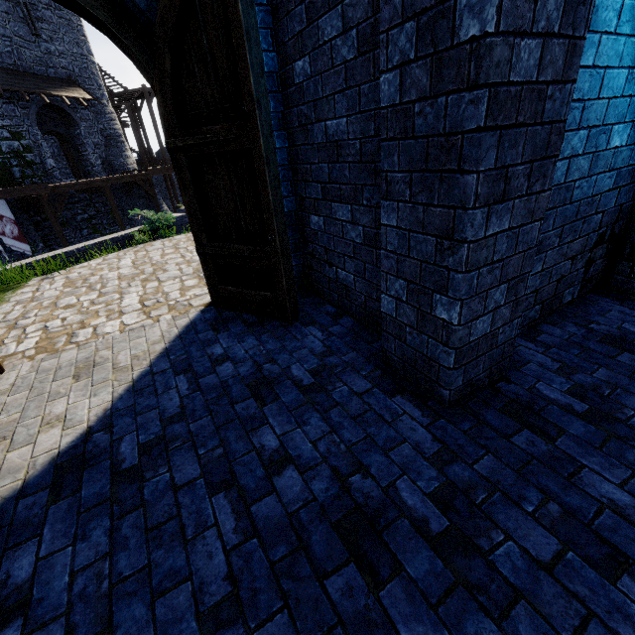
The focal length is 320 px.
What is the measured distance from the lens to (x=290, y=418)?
8.38ft

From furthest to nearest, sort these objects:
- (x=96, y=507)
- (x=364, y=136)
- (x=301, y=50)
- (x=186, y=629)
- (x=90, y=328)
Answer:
(x=90, y=328), (x=301, y=50), (x=364, y=136), (x=96, y=507), (x=186, y=629)

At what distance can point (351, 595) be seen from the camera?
152 cm

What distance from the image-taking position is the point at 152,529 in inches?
74.3

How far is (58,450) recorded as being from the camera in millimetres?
2496

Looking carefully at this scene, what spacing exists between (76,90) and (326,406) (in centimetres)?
2769

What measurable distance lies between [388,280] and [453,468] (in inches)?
55.6

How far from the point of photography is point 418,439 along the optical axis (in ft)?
7.41

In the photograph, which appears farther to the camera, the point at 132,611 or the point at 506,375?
the point at 506,375

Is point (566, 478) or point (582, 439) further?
point (582, 439)

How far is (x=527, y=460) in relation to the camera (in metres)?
2.03

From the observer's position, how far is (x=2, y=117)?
1684cm

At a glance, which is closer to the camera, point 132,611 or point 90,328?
point 132,611

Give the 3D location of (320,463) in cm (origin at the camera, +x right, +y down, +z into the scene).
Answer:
(2, 100, 216)

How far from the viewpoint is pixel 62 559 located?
5.88ft

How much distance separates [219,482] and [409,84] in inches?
108

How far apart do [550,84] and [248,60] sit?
2248mm

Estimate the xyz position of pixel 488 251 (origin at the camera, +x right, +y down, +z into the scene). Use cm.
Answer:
(106, -41, 196)

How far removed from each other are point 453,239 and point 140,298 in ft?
16.5

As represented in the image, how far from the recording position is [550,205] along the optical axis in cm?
267

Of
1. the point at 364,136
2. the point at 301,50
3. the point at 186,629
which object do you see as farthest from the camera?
the point at 301,50

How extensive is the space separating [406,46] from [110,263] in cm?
776

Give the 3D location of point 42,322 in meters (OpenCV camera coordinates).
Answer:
(-4.12, 0.08, 4.75)
